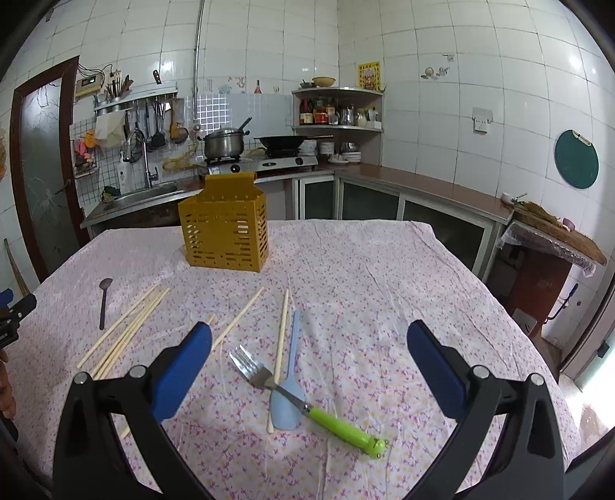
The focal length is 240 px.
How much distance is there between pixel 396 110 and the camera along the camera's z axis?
59.92 inches

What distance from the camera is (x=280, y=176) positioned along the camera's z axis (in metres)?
1.28

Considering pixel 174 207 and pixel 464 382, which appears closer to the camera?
pixel 464 382

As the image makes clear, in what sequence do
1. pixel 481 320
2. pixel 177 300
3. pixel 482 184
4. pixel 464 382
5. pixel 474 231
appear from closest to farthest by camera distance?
pixel 464 382
pixel 481 320
pixel 177 300
pixel 474 231
pixel 482 184

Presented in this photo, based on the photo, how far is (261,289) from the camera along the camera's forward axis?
0.37 m

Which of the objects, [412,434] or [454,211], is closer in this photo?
[412,434]

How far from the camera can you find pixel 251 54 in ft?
4.29

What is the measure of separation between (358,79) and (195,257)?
209.8cm

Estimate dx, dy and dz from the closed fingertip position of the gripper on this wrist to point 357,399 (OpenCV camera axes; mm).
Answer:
(49, 111, 73)

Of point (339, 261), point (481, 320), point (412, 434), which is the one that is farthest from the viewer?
point (339, 261)

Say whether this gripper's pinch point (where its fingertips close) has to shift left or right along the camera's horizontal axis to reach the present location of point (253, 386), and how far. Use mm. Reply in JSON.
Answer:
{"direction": "left", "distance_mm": 59}

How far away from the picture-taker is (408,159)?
1607 mm

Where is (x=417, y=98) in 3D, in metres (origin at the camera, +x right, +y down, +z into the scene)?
(0.810, -1.137, 1.336)

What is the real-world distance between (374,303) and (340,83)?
7.489 ft

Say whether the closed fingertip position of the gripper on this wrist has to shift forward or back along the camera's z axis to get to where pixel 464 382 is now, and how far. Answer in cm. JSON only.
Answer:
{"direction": "back", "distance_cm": 7.3}

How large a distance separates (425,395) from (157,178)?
160.3 cm

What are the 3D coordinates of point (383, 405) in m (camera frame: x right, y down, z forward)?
(0.075, 0.153, 0.192)

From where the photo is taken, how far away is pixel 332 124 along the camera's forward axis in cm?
162.0

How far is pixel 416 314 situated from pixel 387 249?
209 millimetres

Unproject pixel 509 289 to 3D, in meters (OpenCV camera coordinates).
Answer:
(1.217, 0.220, 1.029)

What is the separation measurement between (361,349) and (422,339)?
196 mm

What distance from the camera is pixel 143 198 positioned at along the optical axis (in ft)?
3.35

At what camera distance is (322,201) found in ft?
5.09

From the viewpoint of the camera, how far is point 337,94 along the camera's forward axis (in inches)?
64.37

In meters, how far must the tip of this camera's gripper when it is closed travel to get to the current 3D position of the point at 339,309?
0.21

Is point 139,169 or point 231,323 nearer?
point 231,323

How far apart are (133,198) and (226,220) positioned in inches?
42.37
